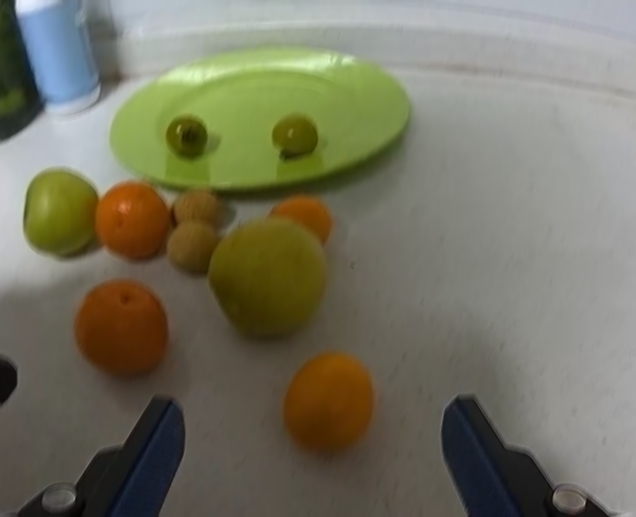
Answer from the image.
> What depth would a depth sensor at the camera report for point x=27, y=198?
~23.0 centimetres.
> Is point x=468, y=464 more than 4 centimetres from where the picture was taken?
Yes.
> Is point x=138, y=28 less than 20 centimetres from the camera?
No.
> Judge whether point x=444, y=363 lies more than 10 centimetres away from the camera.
Yes.
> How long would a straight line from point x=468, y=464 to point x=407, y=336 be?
~11.6 centimetres.
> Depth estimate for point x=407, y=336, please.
~21.1 centimetres.
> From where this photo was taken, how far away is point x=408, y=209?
~27.5 centimetres.
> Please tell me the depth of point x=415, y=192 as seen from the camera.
~28.6 centimetres.
